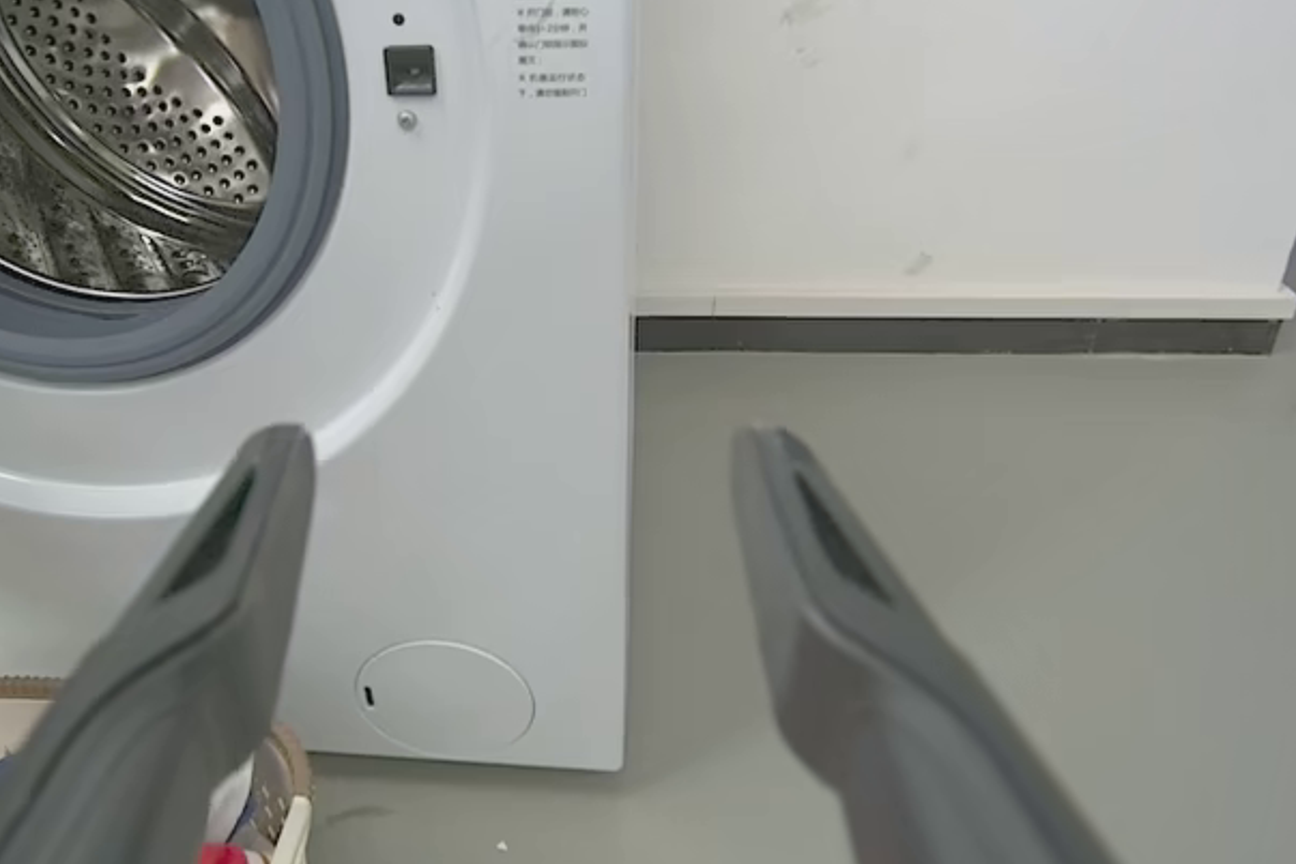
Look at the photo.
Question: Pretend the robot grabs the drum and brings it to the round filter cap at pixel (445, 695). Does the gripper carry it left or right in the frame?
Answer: right

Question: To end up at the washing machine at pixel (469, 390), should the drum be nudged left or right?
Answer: right

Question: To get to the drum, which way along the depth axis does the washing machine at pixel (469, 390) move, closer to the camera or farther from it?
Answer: farther

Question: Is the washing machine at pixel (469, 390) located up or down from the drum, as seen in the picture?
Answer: down

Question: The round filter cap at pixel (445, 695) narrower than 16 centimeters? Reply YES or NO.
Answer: YES

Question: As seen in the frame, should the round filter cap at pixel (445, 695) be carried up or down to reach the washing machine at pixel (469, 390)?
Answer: up

